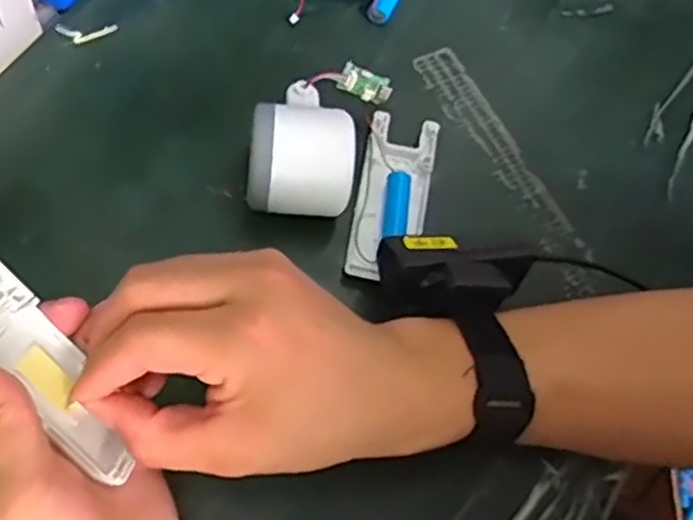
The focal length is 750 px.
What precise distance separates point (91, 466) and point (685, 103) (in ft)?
1.35

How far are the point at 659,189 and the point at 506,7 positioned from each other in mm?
151

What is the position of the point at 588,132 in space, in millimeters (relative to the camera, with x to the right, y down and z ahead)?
(143, -78, 467)

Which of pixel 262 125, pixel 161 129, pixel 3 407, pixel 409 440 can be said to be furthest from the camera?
pixel 161 129

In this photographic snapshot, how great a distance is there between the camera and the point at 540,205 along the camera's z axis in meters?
0.45

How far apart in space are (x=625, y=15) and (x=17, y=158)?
1.316 ft

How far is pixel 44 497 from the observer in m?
0.24

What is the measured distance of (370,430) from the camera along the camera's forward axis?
30.3cm

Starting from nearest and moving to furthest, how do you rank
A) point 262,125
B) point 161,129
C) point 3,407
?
point 3,407, point 262,125, point 161,129

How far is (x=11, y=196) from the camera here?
0.39 metres

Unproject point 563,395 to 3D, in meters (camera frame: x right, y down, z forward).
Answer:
(0.092, 0.057, 0.342)

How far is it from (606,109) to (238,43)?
0.757 ft

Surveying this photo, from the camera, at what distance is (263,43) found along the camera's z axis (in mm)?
468

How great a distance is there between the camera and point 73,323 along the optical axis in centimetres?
29.9

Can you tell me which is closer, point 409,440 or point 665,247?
point 409,440

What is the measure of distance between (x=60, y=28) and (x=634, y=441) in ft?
1.26

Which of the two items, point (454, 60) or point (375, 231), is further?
point (454, 60)

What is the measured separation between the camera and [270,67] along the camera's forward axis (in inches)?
18.15

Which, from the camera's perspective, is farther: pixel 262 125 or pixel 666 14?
pixel 666 14

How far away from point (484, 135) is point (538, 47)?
0.08 metres

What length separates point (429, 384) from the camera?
31.2 centimetres

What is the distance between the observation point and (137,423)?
0.28 meters

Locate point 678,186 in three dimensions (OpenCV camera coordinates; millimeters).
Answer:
(194, -45, 469)
